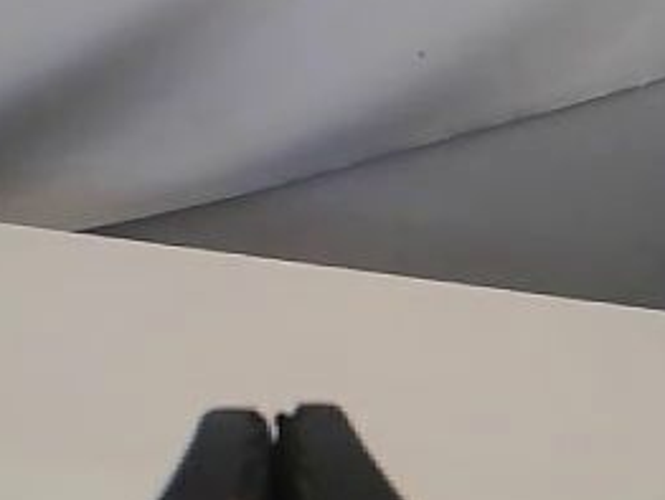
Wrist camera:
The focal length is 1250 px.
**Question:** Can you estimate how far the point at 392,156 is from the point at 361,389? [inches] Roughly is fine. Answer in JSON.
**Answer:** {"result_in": 14}

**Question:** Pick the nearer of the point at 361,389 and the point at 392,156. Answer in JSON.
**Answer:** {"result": "point at 361,389"}

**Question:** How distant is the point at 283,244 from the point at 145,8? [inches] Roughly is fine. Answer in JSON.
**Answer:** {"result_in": 8}

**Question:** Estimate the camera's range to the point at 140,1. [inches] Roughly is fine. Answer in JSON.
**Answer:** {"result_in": 33}

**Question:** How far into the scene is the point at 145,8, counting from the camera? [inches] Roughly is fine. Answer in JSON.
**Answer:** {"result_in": 34}

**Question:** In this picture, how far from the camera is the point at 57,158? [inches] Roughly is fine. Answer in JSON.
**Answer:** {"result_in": 35}

